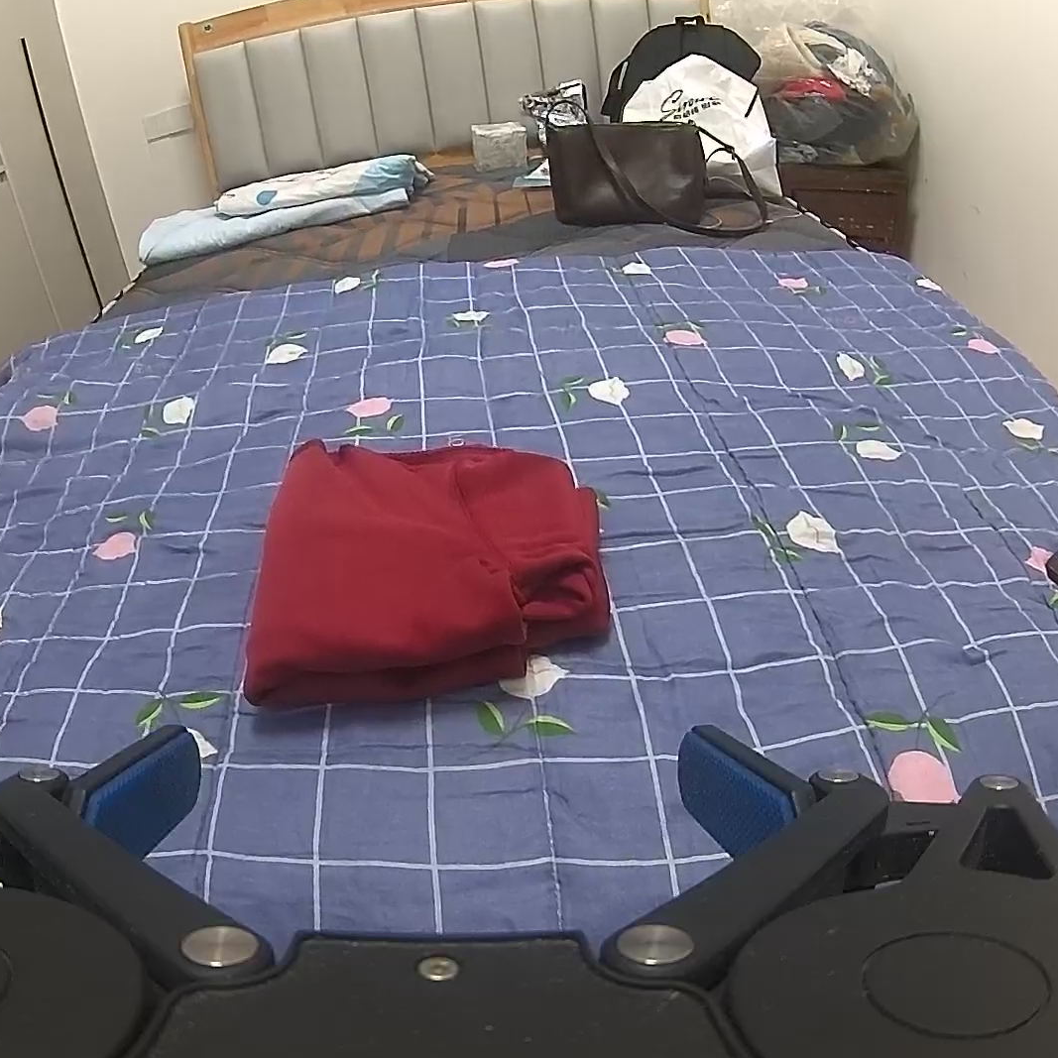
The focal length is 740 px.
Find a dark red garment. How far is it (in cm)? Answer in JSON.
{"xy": [419, 569], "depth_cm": 52.3}
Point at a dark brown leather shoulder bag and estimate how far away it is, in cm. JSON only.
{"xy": [623, 172], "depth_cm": 126.0}
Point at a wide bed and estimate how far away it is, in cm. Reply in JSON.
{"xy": [776, 424], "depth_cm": 70.2}
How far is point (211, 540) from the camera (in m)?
0.69
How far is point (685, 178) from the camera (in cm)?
125.1
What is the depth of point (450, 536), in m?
0.56
